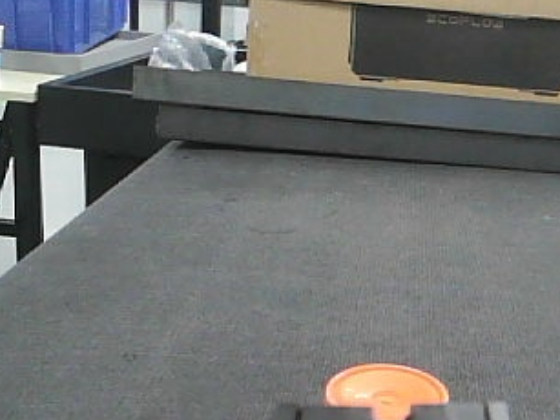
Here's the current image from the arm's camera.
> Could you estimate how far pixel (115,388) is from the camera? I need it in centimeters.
Close to 48 centimeters.
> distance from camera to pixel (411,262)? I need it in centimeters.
Approximately 67 centimeters.
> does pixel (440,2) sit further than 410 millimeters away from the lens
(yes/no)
yes
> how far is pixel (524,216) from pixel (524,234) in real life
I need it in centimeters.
Roughly 5 centimeters.
